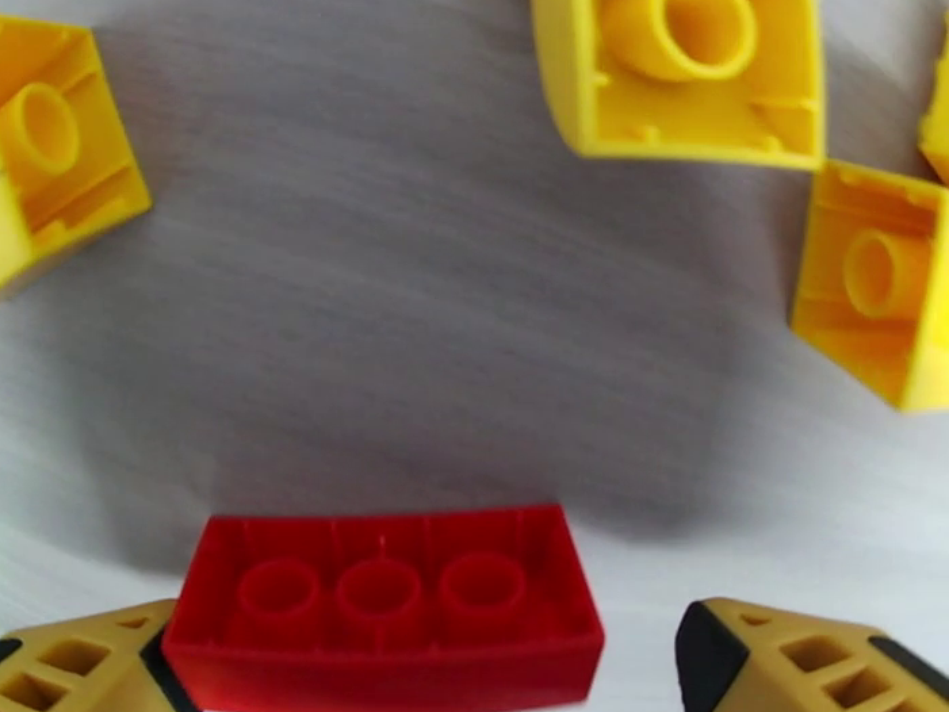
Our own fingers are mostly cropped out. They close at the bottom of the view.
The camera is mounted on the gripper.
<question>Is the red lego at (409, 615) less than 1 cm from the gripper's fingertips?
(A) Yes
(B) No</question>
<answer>B</answer>
